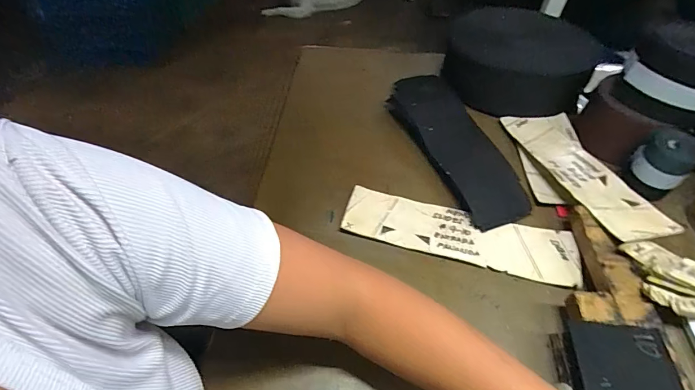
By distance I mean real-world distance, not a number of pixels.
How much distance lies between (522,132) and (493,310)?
304 mm

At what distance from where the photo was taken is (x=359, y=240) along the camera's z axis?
1.530 ft

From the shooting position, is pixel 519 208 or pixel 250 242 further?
pixel 519 208

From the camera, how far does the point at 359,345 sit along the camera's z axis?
29.8cm

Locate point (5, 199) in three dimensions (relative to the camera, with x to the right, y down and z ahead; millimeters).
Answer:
(-140, 2, 154)

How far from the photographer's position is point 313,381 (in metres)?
0.363

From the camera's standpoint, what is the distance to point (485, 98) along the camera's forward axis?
2.054 ft

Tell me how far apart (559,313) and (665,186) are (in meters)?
0.241

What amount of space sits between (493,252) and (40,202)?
433 mm

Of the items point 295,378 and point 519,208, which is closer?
point 295,378

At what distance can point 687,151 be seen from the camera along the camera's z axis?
0.472 m

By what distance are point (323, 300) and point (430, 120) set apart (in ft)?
1.315

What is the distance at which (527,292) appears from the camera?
0.428 m

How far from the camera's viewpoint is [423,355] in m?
0.290

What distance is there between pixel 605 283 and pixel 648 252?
66mm

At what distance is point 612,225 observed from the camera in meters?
0.435

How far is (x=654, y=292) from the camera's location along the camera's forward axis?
15.07 inches

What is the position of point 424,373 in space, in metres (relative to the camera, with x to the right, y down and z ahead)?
(0.059, 0.138, 0.290)

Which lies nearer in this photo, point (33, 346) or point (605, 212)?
point (33, 346)

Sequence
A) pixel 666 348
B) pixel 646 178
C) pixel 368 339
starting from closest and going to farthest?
pixel 368 339 → pixel 666 348 → pixel 646 178

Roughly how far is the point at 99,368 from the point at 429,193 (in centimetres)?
41.3

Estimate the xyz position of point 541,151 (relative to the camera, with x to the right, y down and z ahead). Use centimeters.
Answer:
(28.1, -6.3, 54.7)

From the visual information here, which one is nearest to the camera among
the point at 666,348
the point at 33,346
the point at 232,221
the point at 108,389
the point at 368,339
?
the point at 33,346
